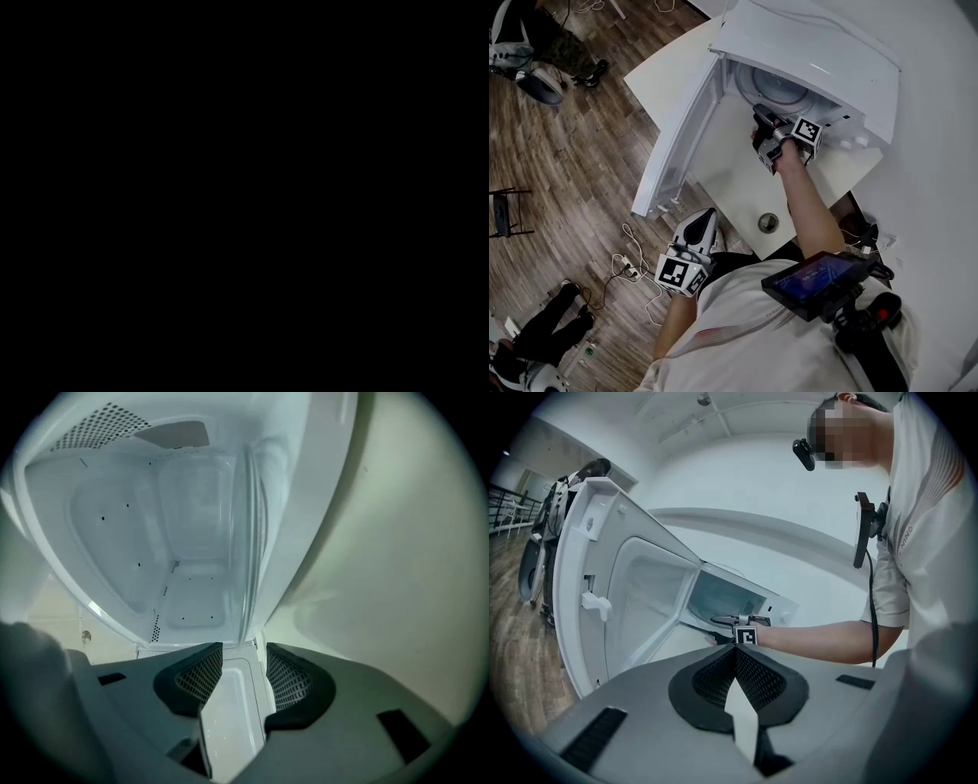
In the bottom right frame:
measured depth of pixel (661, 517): 1.378 m
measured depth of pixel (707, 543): 1.020 m
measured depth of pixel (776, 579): 0.776 m
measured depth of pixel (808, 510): 0.586 m
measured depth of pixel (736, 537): 0.921 m
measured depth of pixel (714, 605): 0.664 m
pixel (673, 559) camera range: 0.167 m
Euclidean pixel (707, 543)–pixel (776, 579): 0.698 m
